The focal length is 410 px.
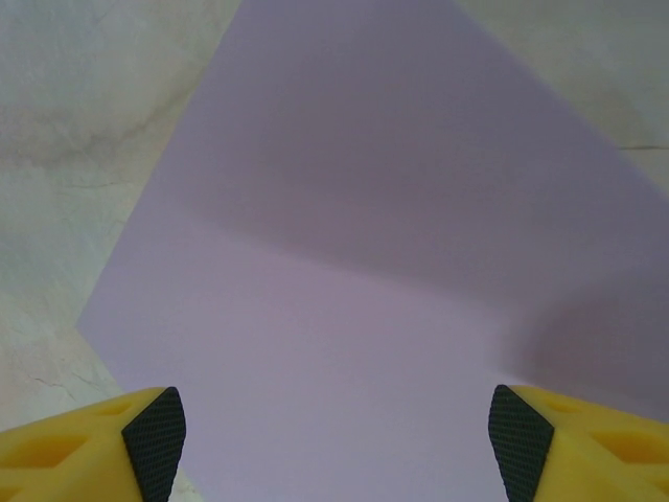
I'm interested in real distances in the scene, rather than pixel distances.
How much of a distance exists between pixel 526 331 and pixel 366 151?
60mm

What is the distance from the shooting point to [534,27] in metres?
0.083

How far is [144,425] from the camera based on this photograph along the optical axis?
7.7 centimetres

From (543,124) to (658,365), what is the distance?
0.057 metres

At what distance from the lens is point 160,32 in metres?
0.129

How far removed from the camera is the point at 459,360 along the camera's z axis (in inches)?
4.27

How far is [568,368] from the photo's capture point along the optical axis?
9.6cm

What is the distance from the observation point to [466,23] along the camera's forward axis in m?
0.089

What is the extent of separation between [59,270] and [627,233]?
217 mm

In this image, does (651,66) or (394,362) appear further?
(394,362)

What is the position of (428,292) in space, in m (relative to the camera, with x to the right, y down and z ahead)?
(0.026, 0.010, 0.108)

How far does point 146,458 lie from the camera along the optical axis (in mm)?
78

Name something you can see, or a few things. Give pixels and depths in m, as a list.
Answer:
- paper (366, 261): 0.114 m

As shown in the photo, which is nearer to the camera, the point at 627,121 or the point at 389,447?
the point at 627,121

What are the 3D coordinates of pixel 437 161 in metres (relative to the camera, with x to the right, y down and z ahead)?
(0.026, -0.022, 0.099)

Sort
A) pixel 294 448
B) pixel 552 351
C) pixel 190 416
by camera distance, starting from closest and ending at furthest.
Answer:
pixel 552 351 < pixel 294 448 < pixel 190 416

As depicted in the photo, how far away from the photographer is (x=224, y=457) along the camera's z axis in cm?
16.6

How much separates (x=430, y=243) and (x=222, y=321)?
0.082 meters
